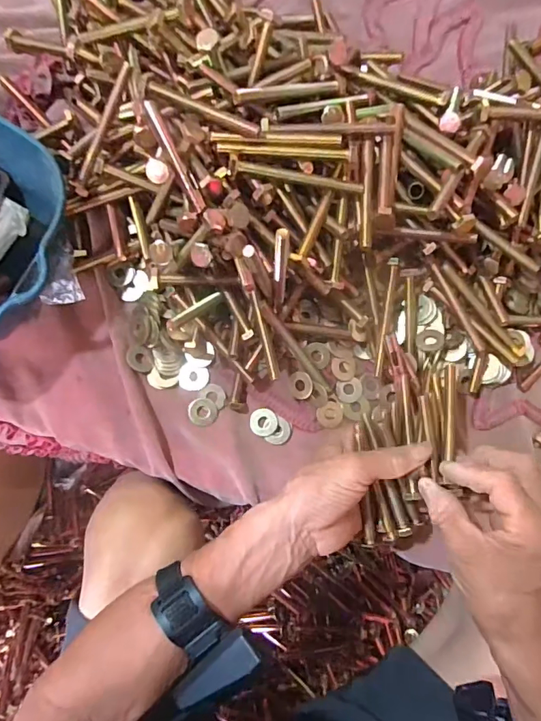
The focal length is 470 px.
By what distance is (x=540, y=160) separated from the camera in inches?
16.27

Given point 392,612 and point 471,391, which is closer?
point 471,391

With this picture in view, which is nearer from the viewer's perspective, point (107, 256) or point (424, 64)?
point (107, 256)

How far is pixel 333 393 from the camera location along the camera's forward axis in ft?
1.403

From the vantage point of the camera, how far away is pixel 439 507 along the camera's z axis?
341 mm

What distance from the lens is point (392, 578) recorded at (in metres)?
0.730

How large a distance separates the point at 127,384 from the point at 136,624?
0.192 m

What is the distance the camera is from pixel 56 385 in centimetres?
40.7

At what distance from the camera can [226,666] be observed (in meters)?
0.299

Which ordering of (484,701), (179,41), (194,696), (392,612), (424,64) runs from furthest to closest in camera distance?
(392,612) > (424,64) > (179,41) > (484,701) > (194,696)

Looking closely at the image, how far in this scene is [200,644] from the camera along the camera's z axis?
31.7cm

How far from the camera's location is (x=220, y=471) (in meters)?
0.410

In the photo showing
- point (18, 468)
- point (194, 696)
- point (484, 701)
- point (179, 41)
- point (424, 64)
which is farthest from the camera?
point (18, 468)

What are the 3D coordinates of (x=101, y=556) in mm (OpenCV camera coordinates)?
(-137, 163, 366)

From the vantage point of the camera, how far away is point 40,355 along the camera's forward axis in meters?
0.407

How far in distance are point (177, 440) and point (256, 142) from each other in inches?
9.75

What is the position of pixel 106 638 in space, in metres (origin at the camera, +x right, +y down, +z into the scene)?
(-0.117, 0.203, 0.315)

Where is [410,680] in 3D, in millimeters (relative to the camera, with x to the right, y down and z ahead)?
(160, 371, 491)

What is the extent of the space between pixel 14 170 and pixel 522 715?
22.67 inches

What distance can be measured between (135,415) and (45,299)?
4.89 inches

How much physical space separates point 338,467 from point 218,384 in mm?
144

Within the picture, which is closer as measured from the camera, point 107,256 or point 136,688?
point 136,688

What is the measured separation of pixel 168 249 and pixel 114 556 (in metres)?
0.239
